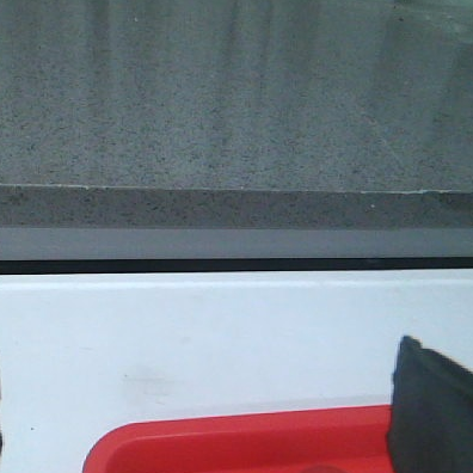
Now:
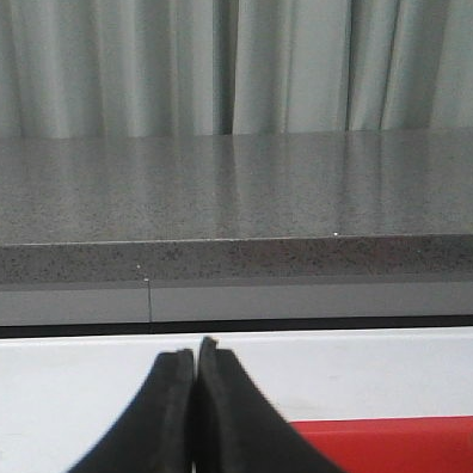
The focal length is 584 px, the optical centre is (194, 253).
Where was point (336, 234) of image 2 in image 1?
[203, 185]
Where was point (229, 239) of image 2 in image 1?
[84, 185]
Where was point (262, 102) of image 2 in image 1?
out of view
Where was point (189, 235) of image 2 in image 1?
[37, 176]
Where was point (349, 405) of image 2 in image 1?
[196, 379]
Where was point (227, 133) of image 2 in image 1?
out of view
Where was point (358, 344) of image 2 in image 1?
[215, 295]
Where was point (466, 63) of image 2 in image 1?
out of view
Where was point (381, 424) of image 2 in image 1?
[220, 427]
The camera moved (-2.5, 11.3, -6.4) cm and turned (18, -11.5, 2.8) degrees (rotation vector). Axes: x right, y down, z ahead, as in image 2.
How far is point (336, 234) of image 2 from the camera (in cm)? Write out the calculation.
In image 1: (203, 185)
Lens distortion: small
With the camera's turn undone = (203, 185) rotated by (-18, 11.5, -2.8) degrees = (325, 368)
Disparity in y = 368 - 234 = 134 px
Pixels from centre = 368 - 253 = 115 px
Depth = (focal length * move down - pixels from centre * move ahead) / disparity = (584 * 11.3 - 115 * (-6.4)) / 134 = (6599.2 - (-736)) / 134 = 7335.2 / 134 = 54.7 cm
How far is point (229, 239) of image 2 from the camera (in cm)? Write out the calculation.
In image 1: (84, 185)
Lens distortion: small
With the camera's turn undone = (84, 185) rotated by (-18, 11.5, -2.8) degrees = (204, 373)
Disparity in y = 373 - 239 = 134 px
Pixels from centre = 373 - 253 = 120 px
Depth = (focal length * move down - pixels from centre * move ahead) / disparity = (584 * 11.3 - 120 * (-6.4)) / 134 = (6599.2 - (-768)) / 134 = 7367.2 / 134 = 55.0 cm
